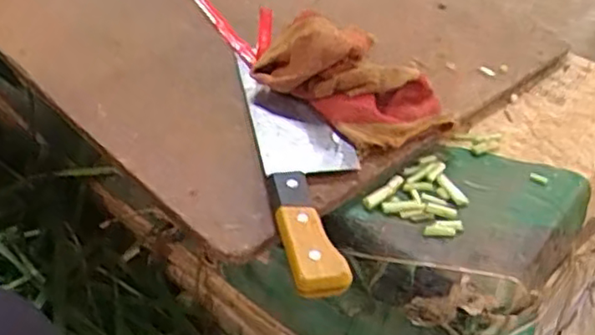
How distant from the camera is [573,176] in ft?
1.564

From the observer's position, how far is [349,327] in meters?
0.484

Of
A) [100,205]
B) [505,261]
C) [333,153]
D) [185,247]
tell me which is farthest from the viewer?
[100,205]

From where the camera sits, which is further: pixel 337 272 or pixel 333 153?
pixel 333 153

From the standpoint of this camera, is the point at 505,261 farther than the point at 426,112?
No

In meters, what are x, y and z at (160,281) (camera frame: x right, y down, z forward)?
(-0.130, 0.108, 0.618)

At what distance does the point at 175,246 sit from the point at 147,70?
15.6 centimetres

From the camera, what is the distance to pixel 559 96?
0.555m

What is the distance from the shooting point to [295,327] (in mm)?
517

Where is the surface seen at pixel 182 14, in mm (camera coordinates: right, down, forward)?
(-106, -142, 606)

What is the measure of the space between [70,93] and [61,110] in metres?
0.020

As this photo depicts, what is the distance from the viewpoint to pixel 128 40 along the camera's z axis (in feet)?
1.878

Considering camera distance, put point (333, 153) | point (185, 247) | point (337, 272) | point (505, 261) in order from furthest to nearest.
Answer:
point (185, 247) > point (333, 153) > point (505, 261) > point (337, 272)

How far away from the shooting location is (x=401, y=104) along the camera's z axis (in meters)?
0.488

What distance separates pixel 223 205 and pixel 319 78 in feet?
0.420

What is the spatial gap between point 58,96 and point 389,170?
0.830 feet

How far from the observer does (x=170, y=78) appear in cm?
53.1

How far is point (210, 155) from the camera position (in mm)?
450

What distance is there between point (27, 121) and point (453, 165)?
0.442 m

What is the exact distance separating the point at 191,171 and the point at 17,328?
157 millimetres

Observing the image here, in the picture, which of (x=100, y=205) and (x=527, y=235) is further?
(x=100, y=205)

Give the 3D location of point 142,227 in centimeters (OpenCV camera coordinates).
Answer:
(-14.2, 5.5, 59.9)

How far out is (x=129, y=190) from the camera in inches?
23.67
